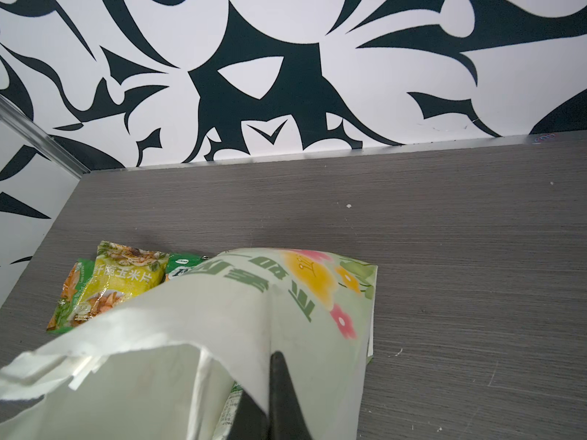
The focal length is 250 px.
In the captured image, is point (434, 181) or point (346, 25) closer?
point (346, 25)

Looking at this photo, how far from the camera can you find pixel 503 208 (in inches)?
14.75

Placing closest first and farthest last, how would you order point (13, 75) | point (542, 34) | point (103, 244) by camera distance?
point (542, 34) → point (103, 244) → point (13, 75)

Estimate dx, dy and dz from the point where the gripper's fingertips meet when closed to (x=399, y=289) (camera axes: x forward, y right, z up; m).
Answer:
(0.252, 0.151, -0.037)

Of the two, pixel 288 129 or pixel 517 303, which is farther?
pixel 288 129

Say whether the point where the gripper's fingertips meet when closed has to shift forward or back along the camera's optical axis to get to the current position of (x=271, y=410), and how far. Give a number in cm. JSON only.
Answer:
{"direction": "back", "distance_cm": 2.9}

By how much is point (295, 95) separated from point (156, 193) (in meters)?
0.366

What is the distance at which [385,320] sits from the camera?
1.082ft

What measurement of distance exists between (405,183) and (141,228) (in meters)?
0.519

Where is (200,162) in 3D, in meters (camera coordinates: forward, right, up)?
(0.588, -0.231, 0.132)

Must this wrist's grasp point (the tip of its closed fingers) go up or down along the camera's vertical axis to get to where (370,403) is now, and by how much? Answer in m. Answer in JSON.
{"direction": "down", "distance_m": 0.147}

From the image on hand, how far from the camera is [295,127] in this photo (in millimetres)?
491

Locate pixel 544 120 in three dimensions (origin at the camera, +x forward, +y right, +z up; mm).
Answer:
(427, 396, 148)

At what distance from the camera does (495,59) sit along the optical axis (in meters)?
0.368

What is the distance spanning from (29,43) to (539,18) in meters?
0.771

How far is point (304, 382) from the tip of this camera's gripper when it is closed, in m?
0.017

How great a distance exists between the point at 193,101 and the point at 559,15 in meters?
0.532

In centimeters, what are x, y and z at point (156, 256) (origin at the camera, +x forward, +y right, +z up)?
(41.5, -24.3, -6.0)

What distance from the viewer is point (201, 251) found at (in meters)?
0.441

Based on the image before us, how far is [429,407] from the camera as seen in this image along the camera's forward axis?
280mm

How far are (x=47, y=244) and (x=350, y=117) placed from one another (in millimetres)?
726

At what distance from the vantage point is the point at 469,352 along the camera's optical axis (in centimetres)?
29.8

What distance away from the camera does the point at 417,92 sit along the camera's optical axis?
413 millimetres

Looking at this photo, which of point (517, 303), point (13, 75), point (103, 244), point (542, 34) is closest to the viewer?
point (517, 303)

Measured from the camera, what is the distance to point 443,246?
363mm

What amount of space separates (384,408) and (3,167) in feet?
2.887

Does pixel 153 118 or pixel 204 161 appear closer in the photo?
pixel 153 118
